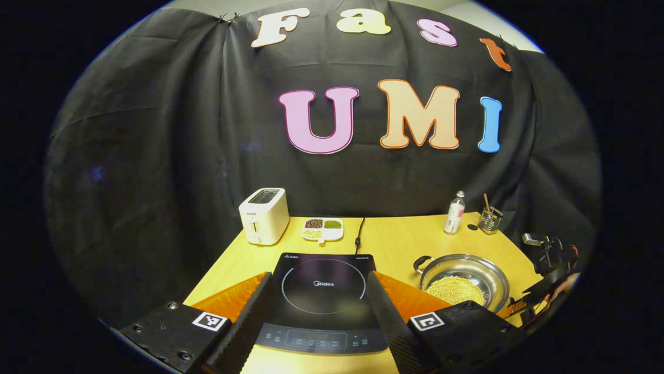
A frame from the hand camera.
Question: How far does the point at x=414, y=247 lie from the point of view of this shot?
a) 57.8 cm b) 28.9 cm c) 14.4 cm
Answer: a) 57.8 cm

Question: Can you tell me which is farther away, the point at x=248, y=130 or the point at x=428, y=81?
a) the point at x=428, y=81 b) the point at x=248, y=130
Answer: b) the point at x=248, y=130

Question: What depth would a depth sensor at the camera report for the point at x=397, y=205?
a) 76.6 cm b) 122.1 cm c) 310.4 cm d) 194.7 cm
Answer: a) 76.6 cm

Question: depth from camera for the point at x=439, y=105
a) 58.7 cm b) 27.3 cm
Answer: a) 58.7 cm

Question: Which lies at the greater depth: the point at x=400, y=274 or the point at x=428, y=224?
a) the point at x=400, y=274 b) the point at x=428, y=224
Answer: b) the point at x=428, y=224

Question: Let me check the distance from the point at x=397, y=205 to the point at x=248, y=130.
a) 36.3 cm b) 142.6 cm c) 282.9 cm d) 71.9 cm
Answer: d) 71.9 cm

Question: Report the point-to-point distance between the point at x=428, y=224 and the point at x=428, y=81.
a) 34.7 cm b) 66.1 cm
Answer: b) 66.1 cm

